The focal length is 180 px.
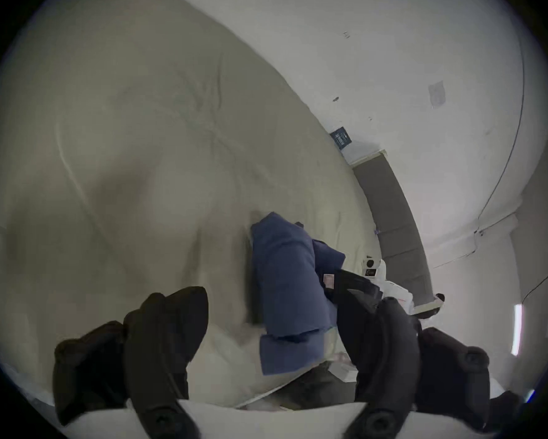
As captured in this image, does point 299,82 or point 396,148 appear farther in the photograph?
point 396,148

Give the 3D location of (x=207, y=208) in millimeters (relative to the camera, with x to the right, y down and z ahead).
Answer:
(-66, -10, 166)

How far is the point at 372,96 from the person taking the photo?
84.6 centimetres

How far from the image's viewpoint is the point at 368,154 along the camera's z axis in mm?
1278

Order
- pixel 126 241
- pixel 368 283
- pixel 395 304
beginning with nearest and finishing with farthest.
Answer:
1. pixel 395 304
2. pixel 126 241
3. pixel 368 283

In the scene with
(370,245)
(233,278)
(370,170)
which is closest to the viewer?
(233,278)

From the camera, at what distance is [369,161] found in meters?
1.233

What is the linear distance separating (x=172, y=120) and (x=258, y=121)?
19.4cm

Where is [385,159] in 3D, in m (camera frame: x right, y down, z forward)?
(0.880, -0.469, 1.151)

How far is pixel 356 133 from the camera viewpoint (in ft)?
3.694

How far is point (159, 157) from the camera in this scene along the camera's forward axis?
0.135 meters

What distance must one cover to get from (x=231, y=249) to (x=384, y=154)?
148.8 cm

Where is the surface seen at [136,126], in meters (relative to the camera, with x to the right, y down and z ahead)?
(-0.132, -0.088, 0.119)

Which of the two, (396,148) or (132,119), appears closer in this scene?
(132,119)

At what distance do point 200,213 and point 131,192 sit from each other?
0.221 ft

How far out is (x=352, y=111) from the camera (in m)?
0.973

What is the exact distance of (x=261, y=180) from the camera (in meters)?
0.252

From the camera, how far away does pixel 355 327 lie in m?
0.077

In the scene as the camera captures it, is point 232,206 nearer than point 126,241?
No

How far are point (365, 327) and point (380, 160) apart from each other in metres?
1.456

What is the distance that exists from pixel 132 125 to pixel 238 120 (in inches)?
6.82

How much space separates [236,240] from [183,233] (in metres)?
0.060

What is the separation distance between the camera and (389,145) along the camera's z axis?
1195 mm
